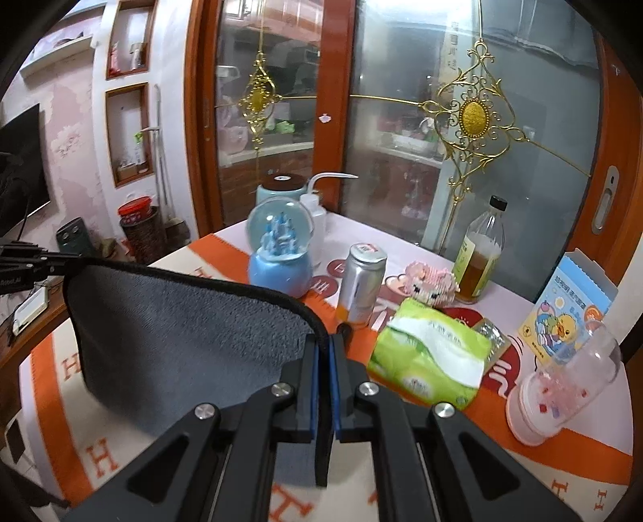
Query: Of point (x=357, y=174) and point (x=351, y=259), which sits deeper in the scene?
Result: Point (x=357, y=174).
Query: How far are point (x=252, y=188) and point (x=455, y=94) from each other? Roughly is fine.
Result: About 831 millimeters.
Query: Seen from the camera, which is farther off, point (x=455, y=94) or point (x=458, y=388)?
Result: Point (x=455, y=94).
Query: Which one is farther, camera-wise: point (x=412, y=153) or point (x=134, y=306)?
Result: Point (x=412, y=153).
Query: how far away is point (x=252, y=188) from the camera in this shot
Roughly is fine.
Result: About 954 millimeters.
Query: Give the 3D distance separating point (x=458, y=388) and point (x=357, y=174). Roughly is fine.
Result: About 566 millimeters.
